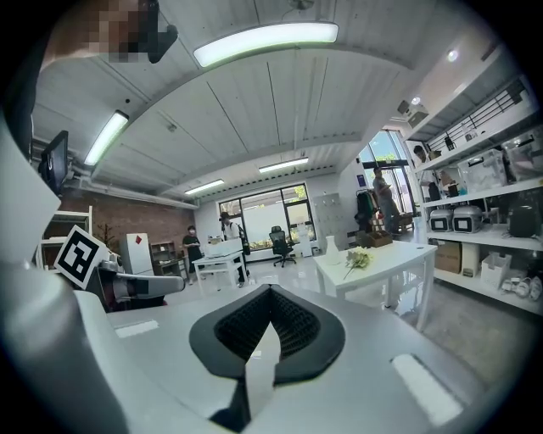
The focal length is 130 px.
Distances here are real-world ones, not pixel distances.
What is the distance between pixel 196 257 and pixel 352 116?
5007 mm

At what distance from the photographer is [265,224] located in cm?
474.1

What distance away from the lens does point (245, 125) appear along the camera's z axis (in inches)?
71.85

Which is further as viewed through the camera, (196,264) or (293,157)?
(293,157)

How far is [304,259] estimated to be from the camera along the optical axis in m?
3.660

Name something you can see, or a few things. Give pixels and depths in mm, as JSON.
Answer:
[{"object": "flowers", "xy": [359, 259], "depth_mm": 641}]

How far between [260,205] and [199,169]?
252.7cm

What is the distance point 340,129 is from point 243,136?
2031mm

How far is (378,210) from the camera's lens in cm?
344.8

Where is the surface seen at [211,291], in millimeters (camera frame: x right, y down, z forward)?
(-1274, 1521, 2404)

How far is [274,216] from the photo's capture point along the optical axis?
185.70 inches

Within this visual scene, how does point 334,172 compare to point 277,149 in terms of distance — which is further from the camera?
point 334,172

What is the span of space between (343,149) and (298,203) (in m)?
2.329

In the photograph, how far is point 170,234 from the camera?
344.5 cm

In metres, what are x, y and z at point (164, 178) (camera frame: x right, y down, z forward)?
(-2.691, -1.064, 2.587)

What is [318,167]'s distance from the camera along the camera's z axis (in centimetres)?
409.3

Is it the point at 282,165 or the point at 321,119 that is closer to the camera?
the point at 321,119

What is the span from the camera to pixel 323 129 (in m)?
2.168
